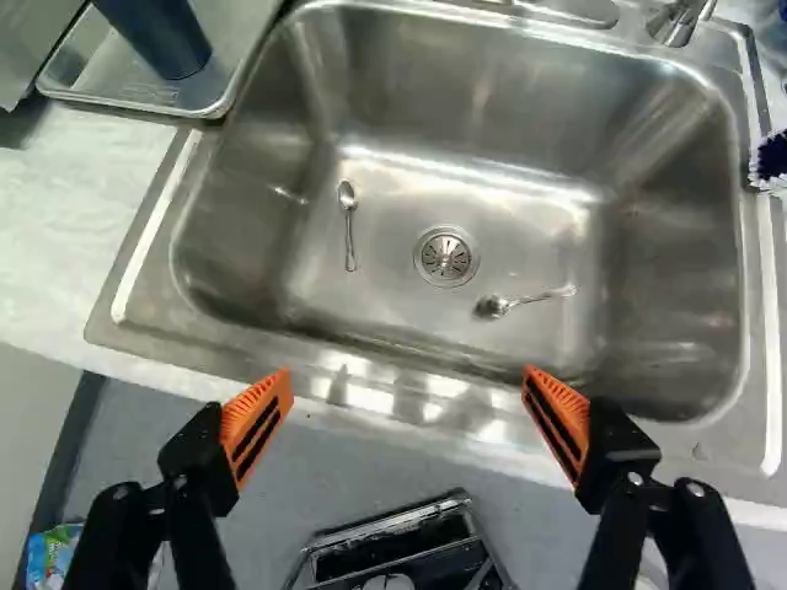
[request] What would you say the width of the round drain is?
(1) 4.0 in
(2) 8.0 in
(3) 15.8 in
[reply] (1)
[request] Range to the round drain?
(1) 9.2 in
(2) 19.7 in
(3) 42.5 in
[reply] (2)
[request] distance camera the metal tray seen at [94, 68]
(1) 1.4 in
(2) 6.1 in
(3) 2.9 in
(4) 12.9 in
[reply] (4)
